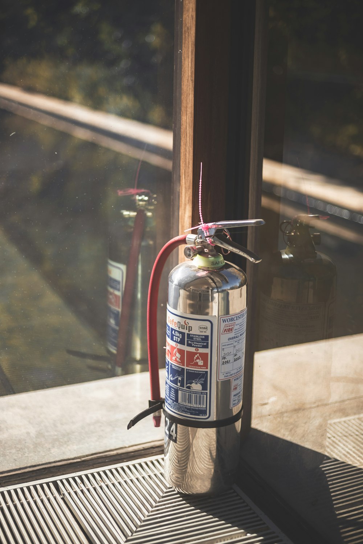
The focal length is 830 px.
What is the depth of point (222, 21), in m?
1.630
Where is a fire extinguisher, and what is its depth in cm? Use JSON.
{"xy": [202, 358], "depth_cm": 159.3}
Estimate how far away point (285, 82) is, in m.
1.602
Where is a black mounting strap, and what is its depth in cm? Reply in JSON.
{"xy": [203, 423], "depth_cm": 163.3}
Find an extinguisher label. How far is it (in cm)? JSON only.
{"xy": [190, 364], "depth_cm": 160.4}
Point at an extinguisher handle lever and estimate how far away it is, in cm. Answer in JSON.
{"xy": [237, 223], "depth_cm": 155.9}
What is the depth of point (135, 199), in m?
1.828
